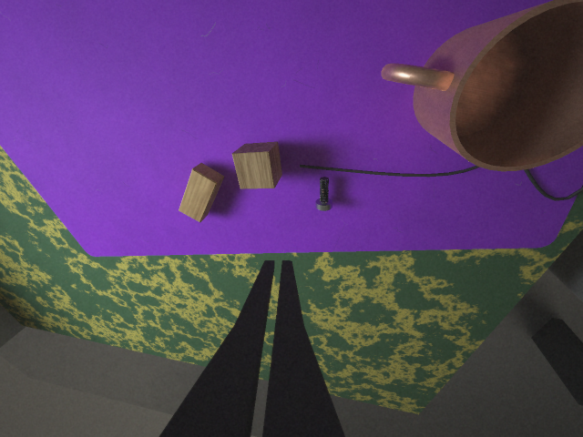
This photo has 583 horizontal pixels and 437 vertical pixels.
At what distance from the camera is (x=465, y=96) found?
19.2 centimetres

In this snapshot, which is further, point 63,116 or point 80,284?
point 80,284

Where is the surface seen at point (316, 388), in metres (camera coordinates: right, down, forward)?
(0.008, 0.054, 0.073)

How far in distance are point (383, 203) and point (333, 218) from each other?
0.058 m

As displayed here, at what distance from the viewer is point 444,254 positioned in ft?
0.924

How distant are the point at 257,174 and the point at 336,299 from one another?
9.40 inches

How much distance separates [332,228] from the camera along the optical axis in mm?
290

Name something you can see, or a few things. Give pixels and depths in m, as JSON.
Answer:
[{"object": "block", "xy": [200, 192], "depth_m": 0.270}, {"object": "mug", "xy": [506, 88], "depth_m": 0.185}, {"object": "bolt", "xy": [324, 198], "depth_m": 0.255}, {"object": "cube", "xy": [258, 165], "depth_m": 0.222}]

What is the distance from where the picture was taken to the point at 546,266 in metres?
0.266

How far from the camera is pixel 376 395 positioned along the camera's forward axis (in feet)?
1.633

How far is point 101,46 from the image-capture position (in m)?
0.226

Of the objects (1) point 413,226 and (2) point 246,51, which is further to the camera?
(1) point 413,226

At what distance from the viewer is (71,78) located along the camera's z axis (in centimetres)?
24.8

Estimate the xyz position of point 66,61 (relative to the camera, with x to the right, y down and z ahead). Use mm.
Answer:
(-231, -162, 239)

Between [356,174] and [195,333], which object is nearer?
[356,174]

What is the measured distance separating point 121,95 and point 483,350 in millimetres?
2187

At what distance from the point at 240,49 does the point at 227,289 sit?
33.5 centimetres

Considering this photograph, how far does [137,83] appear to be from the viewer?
0.781 feet
